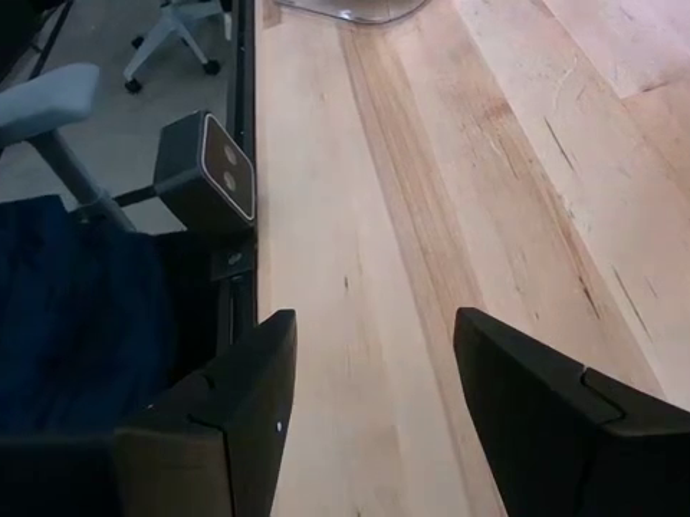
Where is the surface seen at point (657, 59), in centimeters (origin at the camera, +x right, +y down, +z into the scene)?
(15.2, -9.7, 22.7)

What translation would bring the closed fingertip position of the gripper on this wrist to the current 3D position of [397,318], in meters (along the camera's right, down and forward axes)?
(0.012, 0.006, 0.084)

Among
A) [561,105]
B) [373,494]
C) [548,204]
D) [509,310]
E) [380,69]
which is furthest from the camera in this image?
[380,69]

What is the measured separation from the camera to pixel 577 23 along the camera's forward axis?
10.18 inches

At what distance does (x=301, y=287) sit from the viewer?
21.7 cm

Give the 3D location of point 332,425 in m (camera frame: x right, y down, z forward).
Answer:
(-0.005, 0.064, 0.177)

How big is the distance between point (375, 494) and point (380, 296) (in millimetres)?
77

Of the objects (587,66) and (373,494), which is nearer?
(373,494)

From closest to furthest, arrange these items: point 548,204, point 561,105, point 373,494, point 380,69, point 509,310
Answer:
point 373,494 → point 509,310 → point 548,204 → point 561,105 → point 380,69

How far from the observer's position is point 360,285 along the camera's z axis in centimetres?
20.8

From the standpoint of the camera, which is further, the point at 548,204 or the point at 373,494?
the point at 548,204

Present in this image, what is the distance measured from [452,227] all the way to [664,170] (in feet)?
0.293

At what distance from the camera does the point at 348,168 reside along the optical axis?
9.85 inches

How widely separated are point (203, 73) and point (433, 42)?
1.836 metres

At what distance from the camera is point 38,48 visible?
101.77 inches

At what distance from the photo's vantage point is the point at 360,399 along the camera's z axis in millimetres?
180

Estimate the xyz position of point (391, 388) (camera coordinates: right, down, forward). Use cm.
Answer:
(1.8, 5.0, 17.9)

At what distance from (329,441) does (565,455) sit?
0.400 ft

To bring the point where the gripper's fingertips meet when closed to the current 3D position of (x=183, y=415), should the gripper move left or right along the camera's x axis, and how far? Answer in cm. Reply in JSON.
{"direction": "left", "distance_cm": 3.1}

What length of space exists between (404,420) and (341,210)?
0.108m

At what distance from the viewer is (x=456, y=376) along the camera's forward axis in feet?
0.570

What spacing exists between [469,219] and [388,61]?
0.447 ft

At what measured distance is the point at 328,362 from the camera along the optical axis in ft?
0.632

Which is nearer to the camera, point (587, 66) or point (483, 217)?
point (483, 217)

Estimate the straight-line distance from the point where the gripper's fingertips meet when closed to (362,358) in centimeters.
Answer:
8.2

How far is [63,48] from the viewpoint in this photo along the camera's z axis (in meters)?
2.531

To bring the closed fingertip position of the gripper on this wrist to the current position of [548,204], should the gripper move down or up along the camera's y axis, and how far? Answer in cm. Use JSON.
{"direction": "up", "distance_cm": 4.2}
